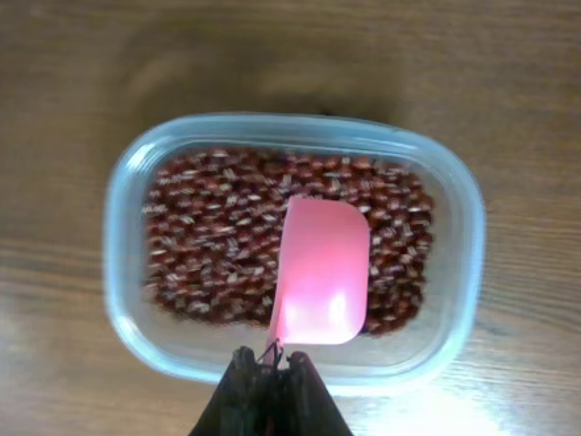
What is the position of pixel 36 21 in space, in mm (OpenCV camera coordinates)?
(-151, -116, 247)

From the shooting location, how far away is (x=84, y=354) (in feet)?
0.88

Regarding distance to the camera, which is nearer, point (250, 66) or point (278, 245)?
point (278, 245)

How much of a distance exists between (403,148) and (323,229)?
79 millimetres

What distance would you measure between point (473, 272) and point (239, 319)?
112mm

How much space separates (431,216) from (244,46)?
14.2cm

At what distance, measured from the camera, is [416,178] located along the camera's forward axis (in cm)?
20.1

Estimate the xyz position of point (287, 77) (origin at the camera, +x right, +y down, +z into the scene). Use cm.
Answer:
(-0.2, -8.1, 24.6)

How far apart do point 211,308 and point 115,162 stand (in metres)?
0.11

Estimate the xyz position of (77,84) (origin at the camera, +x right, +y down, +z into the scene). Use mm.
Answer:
(-127, -79, 250)

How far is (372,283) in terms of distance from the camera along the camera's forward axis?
8.52 inches

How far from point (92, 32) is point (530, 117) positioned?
0.26m

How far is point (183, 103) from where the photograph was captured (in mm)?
249

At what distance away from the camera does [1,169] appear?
0.840 feet

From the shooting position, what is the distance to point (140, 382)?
26.8 cm

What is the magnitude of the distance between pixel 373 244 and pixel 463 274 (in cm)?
4.4

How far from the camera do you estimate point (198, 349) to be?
20.2 centimetres

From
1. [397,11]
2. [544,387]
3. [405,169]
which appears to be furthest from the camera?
[544,387]

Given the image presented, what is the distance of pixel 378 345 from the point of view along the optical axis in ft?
0.69

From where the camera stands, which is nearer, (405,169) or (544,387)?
(405,169)

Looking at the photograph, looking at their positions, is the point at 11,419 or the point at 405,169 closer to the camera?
the point at 405,169

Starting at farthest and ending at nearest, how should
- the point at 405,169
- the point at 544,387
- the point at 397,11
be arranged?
the point at 544,387 → the point at 397,11 → the point at 405,169

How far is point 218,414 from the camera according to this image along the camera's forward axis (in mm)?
65
